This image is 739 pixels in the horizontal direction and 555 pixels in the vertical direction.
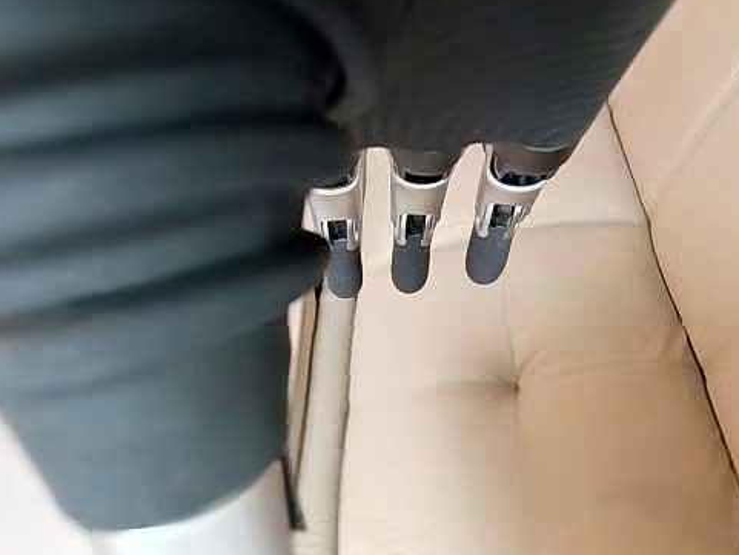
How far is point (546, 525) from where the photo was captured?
1.211 feet

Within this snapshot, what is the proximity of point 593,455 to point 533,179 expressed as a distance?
0.351m

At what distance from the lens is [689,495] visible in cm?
35.0

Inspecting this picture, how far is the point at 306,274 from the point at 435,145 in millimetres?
36

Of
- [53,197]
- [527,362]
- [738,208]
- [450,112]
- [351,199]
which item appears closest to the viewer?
[53,197]

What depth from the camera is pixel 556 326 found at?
1.568ft

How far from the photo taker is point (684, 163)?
0.438 metres

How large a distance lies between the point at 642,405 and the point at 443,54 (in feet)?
1.437

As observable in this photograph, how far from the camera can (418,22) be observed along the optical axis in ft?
0.188

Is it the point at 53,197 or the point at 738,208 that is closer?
the point at 53,197

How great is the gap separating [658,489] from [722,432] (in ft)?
0.223

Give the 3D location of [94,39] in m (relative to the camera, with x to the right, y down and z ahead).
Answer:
(-0.023, -0.020, 0.042)

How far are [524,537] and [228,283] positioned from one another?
409 millimetres

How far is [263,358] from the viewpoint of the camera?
0.063 m

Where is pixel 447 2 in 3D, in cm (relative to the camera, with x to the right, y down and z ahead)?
(0.9, -3.0, 5.5)

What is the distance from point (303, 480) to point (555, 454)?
29.6cm

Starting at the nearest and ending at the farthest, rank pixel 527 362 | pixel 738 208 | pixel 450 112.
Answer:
pixel 450 112
pixel 738 208
pixel 527 362

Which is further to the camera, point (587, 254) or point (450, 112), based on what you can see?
point (587, 254)

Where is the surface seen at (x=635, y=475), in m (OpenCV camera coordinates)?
(0.221, 0.164, 0.369)

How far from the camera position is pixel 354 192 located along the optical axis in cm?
13.0

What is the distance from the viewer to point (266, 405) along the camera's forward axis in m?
0.064

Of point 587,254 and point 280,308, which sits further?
point 587,254

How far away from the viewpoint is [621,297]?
0.475 metres
